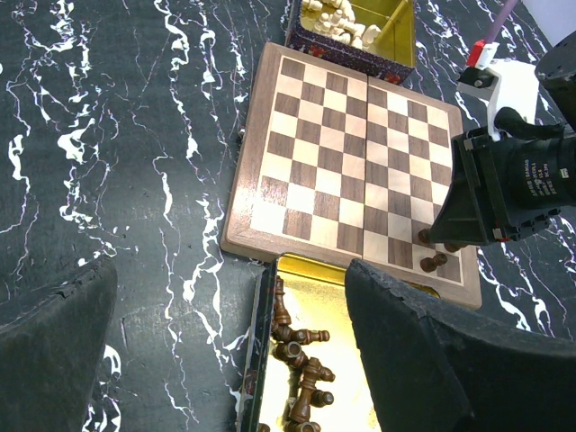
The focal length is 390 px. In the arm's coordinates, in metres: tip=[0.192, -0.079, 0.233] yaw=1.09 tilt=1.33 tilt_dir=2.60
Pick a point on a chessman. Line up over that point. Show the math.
Chessman: at (292, 337)
Spot straight below the gripper: (170, 344)
Error right in the picture ≈ 0.108 m
Error up in the picture ≈ 0.007 m
Picture right, in the arm's axes = (cos(yaw), sin(yaw)) = (cos(1.09), sin(1.09)) = (0.462, 0.887)
Picture up, in the arm's axes = (-sin(yaw), cos(yaw)) = (-0.887, 0.462)
Move = error right × picture right + error up × picture up = 0.108 × (0.462, 0.887) + 0.007 × (-0.887, 0.462) = (0.044, 0.099) m
Target = tip + move = (0.192, -0.079) + (0.044, 0.099) = (0.236, 0.020) m
Length of the move = √(0.044² + 0.099²) = 0.108 m
Lined up before the move (within 0.02 m)? 0.108 ≥ 0.02, so no
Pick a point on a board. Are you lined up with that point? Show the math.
Board: at (342, 184)
Spot straight below the gripper: (170, 344)
Error right in the picture ≈ 0.174 m
Error up in the picture ≈ 0.172 m
Picture right, in the arm's axes = (cos(yaw), sin(yaw)) = (cos(1.09), sin(1.09)) = (0.462, 0.887)
Picture up, in the arm's axes = (-sin(yaw), cos(yaw)) = (-0.887, 0.462)
Move = error right × picture right + error up × picture up = 0.174 × (0.462, 0.887) + 0.172 × (-0.887, 0.462) = (-0.072, 0.234) m
Target = tip + move = (0.192, -0.079) + (-0.072, 0.234) = (0.120, 0.155) m
Length of the move = √((-0.072)² + 0.234²) = 0.245 m
Lined up (within 0.02 m)? 0.245 ≥ 0.02, so no
